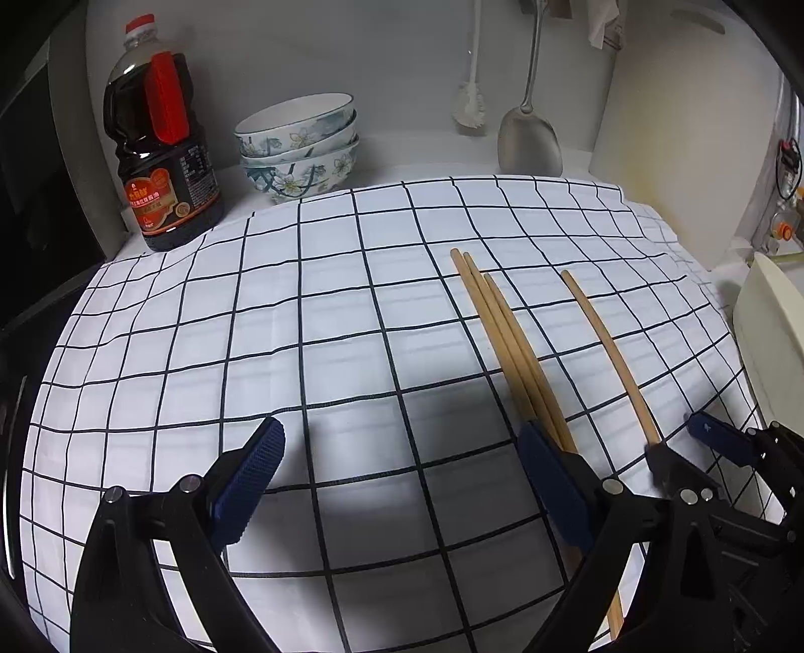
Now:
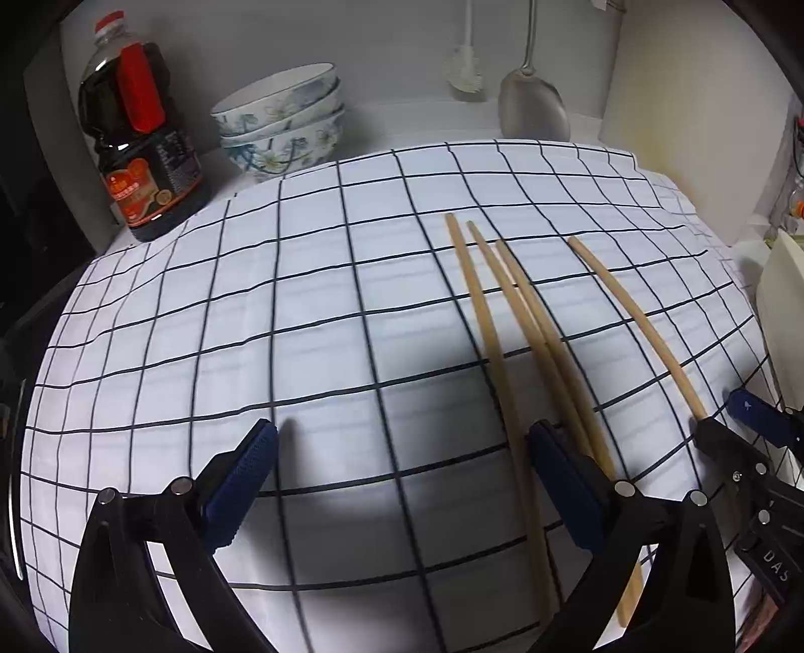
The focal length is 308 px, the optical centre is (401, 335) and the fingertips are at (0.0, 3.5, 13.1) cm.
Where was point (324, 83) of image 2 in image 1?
[344, 115]
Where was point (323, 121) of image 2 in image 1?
[341, 151]
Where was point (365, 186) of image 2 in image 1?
[379, 215]
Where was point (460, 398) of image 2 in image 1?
[470, 403]
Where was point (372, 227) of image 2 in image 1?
[386, 253]
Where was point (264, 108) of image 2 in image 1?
[289, 134]
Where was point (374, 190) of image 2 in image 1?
[387, 219]
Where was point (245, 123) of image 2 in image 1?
[270, 147]
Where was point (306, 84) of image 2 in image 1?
[329, 115]
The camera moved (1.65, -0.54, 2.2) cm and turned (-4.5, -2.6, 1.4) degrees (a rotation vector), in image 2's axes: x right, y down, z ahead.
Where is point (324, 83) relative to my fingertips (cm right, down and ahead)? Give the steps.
Same point in image 1: (344, 115)
Lens distortion: too large to triangulate
Estimated depth: about 17.6 cm
Right of the camera: about -6.1 cm
Down from the camera: about -19.8 cm
From the fingertips = (right, down, depth) - fingertips = (-6.1, -19.8, 17.6) - (0.0, 3.5, 13.1) = (-6.1, -23.3, 4.5) cm
Between the fingers? no
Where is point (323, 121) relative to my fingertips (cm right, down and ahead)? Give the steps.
Same point in image 1: (341, 151)
Lens distortion: too large to triangulate
Estimated depth: about 20.0 cm
Right of the camera: about -6.3 cm
Down from the camera: about -17.4 cm
From the fingertips = (right, down, depth) - fingertips = (-6.3, -17.4, 20.0) - (0.0, 3.5, 13.1) = (-6.3, -20.9, 6.9) cm
Between the fingers? no
